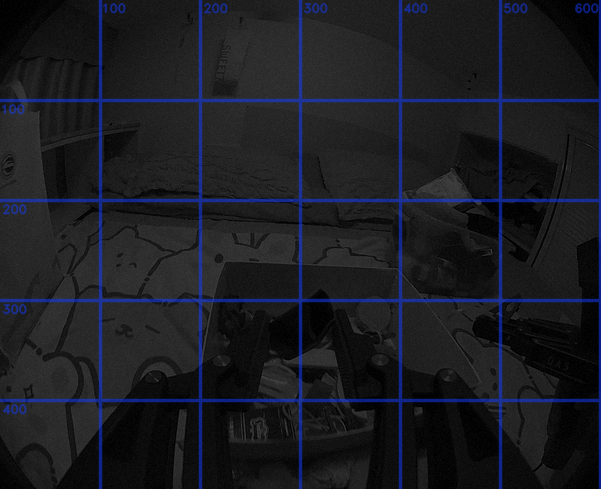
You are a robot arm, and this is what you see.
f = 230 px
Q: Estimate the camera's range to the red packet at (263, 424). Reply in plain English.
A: 201 millimetres or so.
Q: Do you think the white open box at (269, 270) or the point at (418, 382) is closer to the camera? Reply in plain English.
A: The nearer one is the point at (418, 382).
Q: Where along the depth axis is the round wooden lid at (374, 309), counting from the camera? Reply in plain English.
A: Roughly 404 millimetres.
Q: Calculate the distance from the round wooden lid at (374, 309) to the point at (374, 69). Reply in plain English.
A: About 1270 millimetres.
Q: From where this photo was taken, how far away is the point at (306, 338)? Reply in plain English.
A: About 116 millimetres.
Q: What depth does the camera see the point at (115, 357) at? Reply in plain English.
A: It's about 249 millimetres away.
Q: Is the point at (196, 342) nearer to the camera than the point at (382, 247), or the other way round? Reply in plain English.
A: The point at (196, 342) is closer to the camera.
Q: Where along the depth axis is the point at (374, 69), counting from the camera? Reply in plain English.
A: Its depth is about 902 millimetres.
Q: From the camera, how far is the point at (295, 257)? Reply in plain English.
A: Roughly 597 millimetres.
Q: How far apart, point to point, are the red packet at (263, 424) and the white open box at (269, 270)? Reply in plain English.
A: Close to 229 millimetres.
